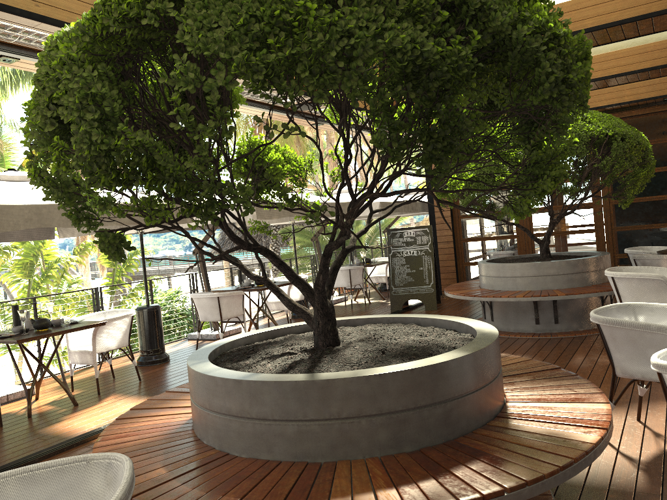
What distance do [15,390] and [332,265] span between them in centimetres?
459

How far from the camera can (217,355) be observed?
10.5 feet

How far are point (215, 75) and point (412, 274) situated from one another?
27.1ft

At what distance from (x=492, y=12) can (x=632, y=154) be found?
17.1 feet

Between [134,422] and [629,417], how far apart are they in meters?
3.16

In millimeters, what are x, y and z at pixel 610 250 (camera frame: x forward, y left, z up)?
(9640, -4626, -200)

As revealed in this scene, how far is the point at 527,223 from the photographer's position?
10307mm

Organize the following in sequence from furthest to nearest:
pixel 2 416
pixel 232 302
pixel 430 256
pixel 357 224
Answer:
pixel 357 224 > pixel 430 256 > pixel 232 302 > pixel 2 416

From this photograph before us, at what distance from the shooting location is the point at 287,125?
67.4 inches

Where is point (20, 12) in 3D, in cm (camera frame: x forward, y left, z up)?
(363, 196, 143)

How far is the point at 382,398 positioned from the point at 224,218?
1.09 meters

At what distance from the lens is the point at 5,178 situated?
526 centimetres

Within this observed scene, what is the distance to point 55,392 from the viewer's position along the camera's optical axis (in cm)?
616

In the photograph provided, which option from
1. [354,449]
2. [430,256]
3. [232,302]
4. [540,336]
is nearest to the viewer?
[354,449]

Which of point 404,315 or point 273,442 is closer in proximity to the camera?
point 273,442

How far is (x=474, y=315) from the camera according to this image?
28.1 feet

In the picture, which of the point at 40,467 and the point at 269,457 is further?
the point at 269,457

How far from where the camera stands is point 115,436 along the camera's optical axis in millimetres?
2841

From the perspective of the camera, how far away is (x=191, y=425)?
9.53ft

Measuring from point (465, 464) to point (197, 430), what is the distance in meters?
1.27

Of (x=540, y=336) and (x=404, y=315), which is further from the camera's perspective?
(x=540, y=336)

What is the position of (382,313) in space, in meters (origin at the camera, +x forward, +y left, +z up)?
(9.63, -0.81, -1.24)

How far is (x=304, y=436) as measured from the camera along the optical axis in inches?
90.6
